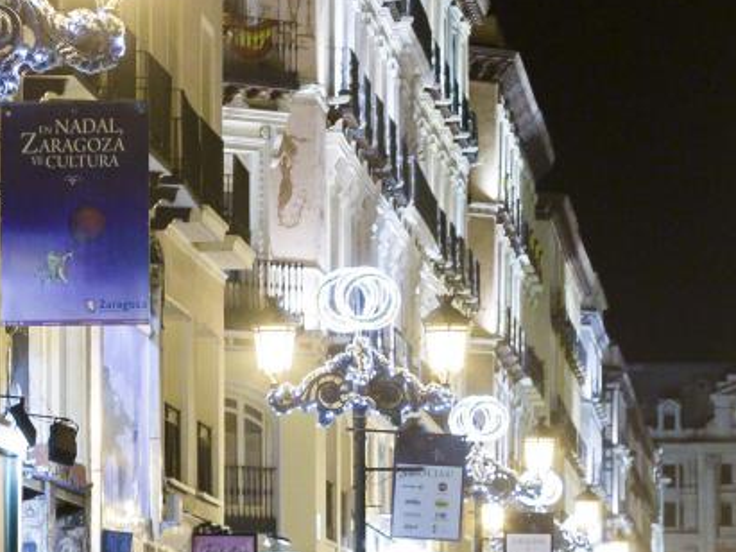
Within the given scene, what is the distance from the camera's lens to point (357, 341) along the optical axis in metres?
37.6

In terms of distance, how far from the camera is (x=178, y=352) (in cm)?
4366

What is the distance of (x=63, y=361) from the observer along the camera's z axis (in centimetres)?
3627

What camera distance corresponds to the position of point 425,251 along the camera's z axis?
76.0m

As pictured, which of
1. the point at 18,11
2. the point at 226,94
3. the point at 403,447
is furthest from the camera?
the point at 226,94

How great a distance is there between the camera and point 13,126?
19.9 m

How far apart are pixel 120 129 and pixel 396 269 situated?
51.8 metres

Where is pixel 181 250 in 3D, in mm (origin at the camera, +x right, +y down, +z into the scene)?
(-2183, -304, 42907)

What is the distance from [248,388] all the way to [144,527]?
623 inches

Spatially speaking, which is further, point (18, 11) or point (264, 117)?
point (264, 117)

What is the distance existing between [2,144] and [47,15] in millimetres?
1780

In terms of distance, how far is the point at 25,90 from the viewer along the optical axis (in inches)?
1290

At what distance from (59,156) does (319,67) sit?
38738 millimetres

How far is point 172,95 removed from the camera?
129 feet

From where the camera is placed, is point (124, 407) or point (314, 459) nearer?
point (124, 407)

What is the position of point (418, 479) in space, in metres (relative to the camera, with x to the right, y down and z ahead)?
(0.58, 2.36, 42.33)

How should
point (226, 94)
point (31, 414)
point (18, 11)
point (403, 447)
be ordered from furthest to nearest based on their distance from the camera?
1. point (226, 94)
2. point (403, 447)
3. point (31, 414)
4. point (18, 11)

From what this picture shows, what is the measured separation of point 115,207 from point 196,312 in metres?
24.2

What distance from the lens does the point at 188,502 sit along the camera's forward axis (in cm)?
4456

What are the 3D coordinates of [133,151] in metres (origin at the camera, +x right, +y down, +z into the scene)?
(-1.26, -0.67, 19.73)

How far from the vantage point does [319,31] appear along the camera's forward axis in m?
58.6

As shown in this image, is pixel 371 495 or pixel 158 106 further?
pixel 371 495

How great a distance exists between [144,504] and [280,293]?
17.6m
